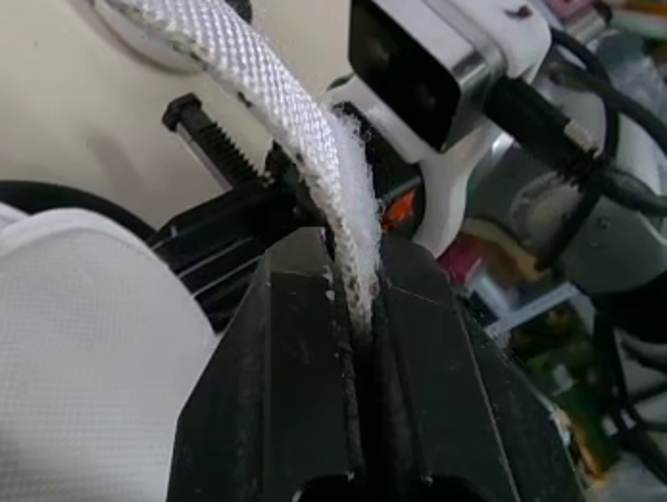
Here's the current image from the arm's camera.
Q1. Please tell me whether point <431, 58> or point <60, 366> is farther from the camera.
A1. point <431, 58>

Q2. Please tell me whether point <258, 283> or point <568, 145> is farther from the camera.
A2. point <568, 145>

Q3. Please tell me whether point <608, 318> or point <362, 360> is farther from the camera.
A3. point <608, 318>

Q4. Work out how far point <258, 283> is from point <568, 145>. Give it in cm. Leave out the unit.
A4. 14.4

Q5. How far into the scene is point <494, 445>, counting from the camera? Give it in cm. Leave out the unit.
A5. 6.3

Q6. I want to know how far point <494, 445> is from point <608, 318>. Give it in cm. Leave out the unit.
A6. 27.8

